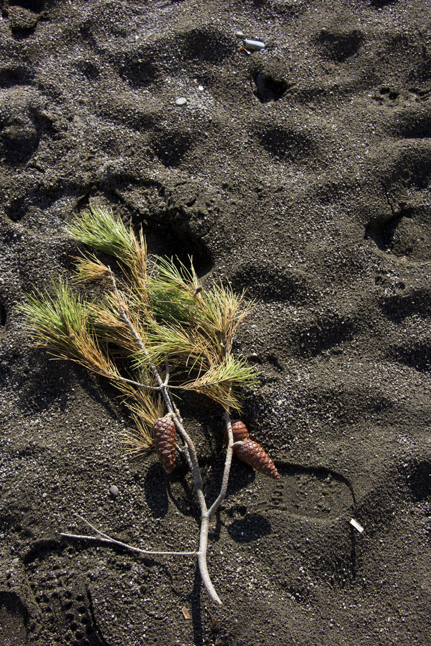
The span of the bare twig near (120, 543) from edge to edge is 0.6 centimetres.
The bare twig near (120, 543) is at a depth of 69.2 centimetres.
Based on the photo, the length of the thin dry stick near (190, 461) is estimated at 48.9 centimetres.
The real width of the pine cone near (165, 442) is roughly 2.8 centimetres.
The span of the pine cone near (165, 442) along its longest direction is 7.7 centimetres.
Physically, the bare twig near (120, 543) is about 19.2 centimetres in length.
